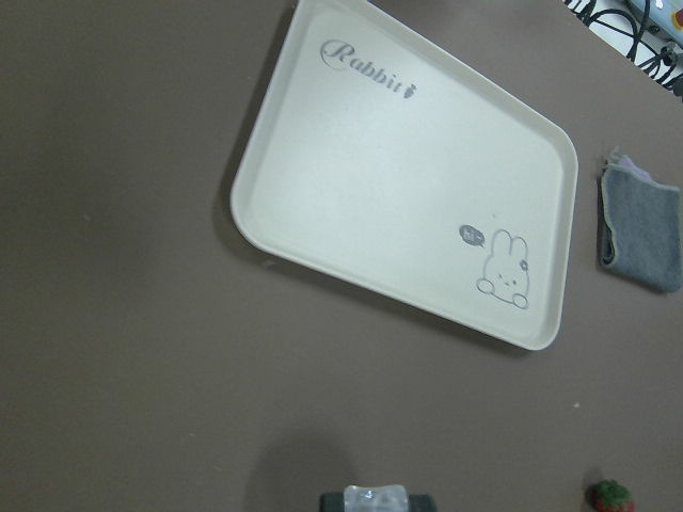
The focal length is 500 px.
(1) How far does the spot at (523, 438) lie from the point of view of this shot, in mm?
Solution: It's 411mm away.
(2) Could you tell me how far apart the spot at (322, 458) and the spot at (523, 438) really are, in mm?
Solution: That's roughly 185mm.
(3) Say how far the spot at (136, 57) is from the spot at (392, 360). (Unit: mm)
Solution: It comes to 265mm.
